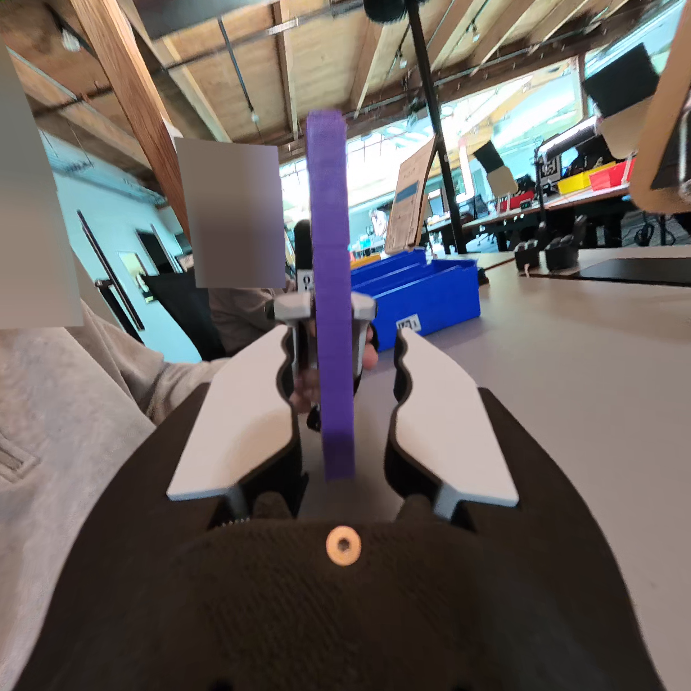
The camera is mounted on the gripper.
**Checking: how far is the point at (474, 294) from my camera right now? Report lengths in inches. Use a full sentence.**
Along the camera's viewing axis, the point at (474, 294) is 20.0 inches out.

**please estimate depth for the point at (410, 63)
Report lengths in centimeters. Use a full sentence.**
Measured from the camera, the point at (410, 63) is 492.9 centimeters away.

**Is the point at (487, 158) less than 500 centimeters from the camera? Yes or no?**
Yes.

